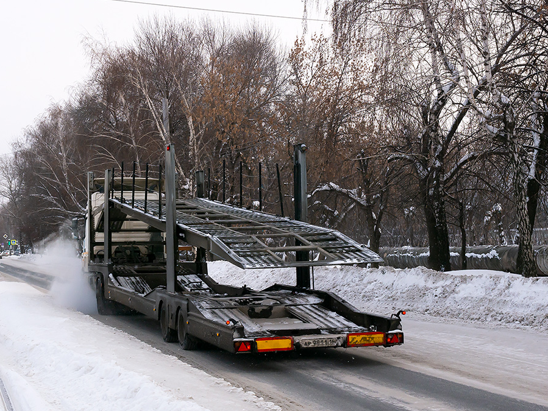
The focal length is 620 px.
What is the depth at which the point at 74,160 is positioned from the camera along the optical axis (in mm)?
44827

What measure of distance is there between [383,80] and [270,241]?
5.25 m

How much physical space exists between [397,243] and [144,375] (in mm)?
35329

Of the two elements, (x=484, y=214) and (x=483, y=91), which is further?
(x=484, y=214)

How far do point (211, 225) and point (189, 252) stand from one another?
936 centimetres

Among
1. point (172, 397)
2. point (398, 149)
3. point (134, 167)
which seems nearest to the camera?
point (172, 397)

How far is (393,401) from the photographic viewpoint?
6591mm

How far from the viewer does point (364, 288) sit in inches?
637

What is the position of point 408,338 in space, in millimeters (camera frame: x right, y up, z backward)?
(2241, -2218, -10489)

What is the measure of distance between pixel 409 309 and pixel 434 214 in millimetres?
5400

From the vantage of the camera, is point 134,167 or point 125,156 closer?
point 134,167

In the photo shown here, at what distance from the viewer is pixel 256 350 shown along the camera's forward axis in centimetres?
778

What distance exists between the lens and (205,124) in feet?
93.4

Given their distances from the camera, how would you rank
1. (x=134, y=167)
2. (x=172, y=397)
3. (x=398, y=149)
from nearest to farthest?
(x=172, y=397) < (x=134, y=167) < (x=398, y=149)

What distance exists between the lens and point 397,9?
13878mm

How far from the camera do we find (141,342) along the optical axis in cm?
1038

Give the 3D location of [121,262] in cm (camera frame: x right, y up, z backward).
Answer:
(-383, -143, -1556)

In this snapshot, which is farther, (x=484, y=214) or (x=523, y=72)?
(x=484, y=214)

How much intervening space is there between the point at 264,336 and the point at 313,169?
1555cm

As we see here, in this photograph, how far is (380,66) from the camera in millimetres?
14681

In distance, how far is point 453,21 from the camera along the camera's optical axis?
13.0 m

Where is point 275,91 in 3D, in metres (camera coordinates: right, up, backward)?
(0.06, 5.48, -29.84)

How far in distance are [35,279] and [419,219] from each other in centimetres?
1853
